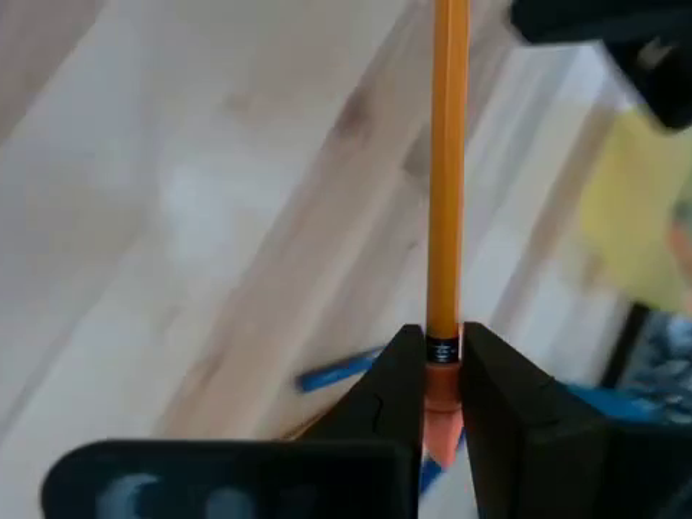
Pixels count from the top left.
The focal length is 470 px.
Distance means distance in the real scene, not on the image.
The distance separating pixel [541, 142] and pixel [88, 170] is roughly 10.0 inches.
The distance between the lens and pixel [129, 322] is 6.4 inches.
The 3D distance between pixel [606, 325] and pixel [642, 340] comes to 2.5 inches.
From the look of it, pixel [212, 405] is 7.4 inches from the camera.
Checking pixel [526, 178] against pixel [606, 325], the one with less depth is pixel [526, 178].
